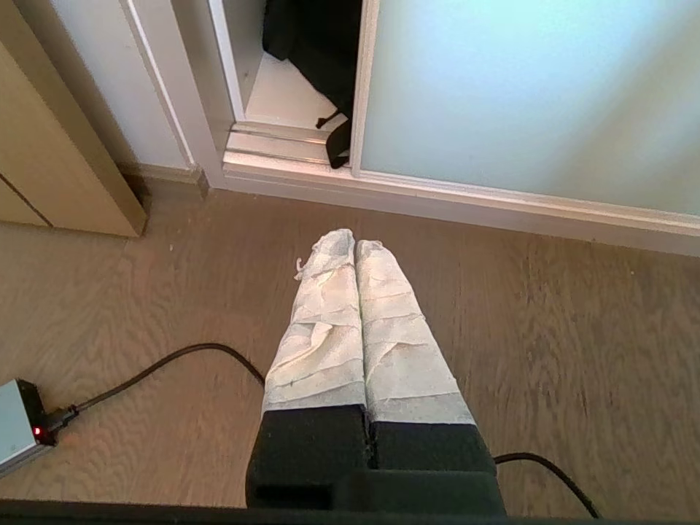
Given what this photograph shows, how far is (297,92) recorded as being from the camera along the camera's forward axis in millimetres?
861

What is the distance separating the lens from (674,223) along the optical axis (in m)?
0.800

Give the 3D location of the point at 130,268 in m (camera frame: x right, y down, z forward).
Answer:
(-0.374, 0.010, 0.774)

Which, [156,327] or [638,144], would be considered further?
[156,327]

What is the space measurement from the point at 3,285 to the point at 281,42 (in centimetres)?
63.6

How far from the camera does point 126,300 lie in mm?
749

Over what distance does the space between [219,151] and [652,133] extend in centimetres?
61.7

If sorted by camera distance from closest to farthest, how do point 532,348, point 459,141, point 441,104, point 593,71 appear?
point 593,71 → point 441,104 → point 459,141 → point 532,348

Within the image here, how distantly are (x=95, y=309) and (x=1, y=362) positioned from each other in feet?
0.539

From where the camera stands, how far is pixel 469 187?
79.6cm

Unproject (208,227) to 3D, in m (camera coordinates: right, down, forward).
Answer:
(-0.251, -0.062, 0.817)

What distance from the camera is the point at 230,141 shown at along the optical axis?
2.660 ft

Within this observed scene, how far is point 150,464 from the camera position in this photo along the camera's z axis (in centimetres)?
65.0

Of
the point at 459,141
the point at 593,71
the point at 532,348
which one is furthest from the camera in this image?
the point at 532,348

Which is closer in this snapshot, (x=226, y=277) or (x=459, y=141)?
(x=459, y=141)

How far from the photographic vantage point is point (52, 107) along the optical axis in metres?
0.492

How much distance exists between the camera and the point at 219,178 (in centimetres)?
82.4

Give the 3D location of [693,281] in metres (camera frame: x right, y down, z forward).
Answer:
(0.570, 0.032, 0.836)

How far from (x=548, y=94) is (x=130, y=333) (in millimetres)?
686

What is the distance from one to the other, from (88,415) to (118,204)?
0.321 metres

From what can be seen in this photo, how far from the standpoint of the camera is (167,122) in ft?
2.205

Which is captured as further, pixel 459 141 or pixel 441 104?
pixel 459 141

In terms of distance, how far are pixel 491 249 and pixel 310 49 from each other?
1.539ft
